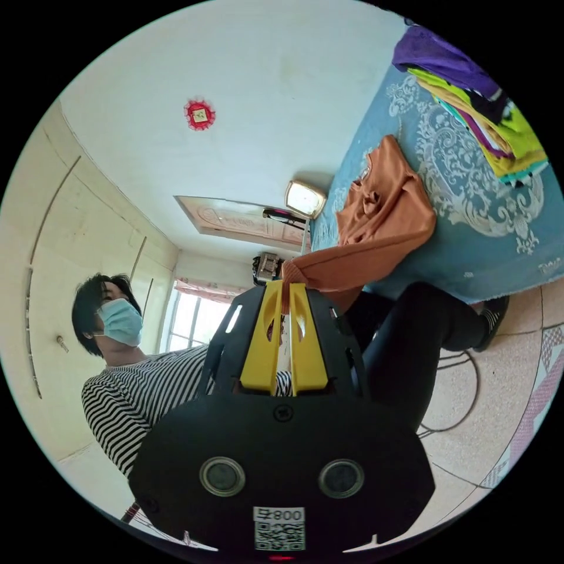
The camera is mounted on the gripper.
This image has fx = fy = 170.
What's the camera's distance to the spot at x=160, y=329? In meters, please. A rough figure will do. Return JSON.
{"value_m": 2.7}
Please report the distance between the lens and the spot at x=273, y=143. In meters, please. A rough figure will do. Return JSON.
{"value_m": 0.8}
Estimate how far from the lens the spot at x=175, y=286 is. In meters, please. A rough figure will do. Return JSON.
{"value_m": 2.8}
Out of the spot at x=188, y=195 and the spot at x=233, y=359, which one is the farther away? Return JSON.
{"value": "spot at x=188, y=195"}
